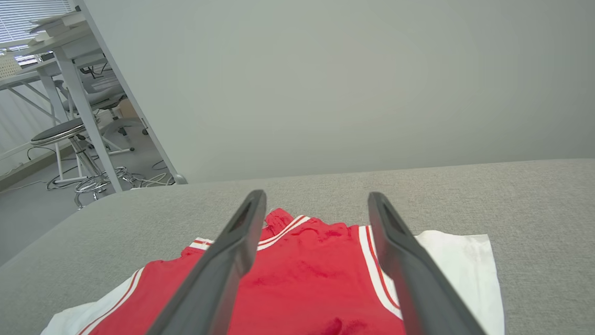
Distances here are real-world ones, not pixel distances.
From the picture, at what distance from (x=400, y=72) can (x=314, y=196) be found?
1.081ft

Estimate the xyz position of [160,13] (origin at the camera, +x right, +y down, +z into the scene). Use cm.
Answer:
(-32.7, -36.8, 62.5)

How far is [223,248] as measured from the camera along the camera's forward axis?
0.08 m

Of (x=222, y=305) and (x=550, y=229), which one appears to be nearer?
(x=222, y=305)

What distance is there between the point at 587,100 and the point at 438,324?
662mm

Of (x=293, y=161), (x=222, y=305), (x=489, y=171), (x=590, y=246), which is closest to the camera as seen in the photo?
(x=222, y=305)

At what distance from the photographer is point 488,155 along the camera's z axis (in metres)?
0.56

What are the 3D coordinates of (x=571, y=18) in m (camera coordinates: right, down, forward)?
(0.460, -0.253, 0.395)

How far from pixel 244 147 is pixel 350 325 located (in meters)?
0.64

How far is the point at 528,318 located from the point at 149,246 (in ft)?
1.47

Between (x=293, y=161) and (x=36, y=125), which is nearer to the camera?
(x=293, y=161)

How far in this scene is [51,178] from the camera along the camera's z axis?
2163 millimetres

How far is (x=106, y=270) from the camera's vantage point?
358 millimetres

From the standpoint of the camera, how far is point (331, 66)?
1.861 feet

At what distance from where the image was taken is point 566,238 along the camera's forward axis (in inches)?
9.37

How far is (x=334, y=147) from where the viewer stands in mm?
670

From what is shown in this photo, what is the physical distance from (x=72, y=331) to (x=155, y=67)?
647 millimetres

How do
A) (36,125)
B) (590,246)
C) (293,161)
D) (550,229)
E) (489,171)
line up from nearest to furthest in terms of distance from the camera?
1. (590,246)
2. (550,229)
3. (489,171)
4. (293,161)
5. (36,125)

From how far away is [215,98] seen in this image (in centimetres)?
70.9

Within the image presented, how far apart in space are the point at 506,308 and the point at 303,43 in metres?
0.55

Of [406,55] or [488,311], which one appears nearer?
[488,311]

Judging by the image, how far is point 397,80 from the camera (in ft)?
1.76

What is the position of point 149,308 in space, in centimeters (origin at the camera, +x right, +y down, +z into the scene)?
(-15.5, 14.8, 26.7)
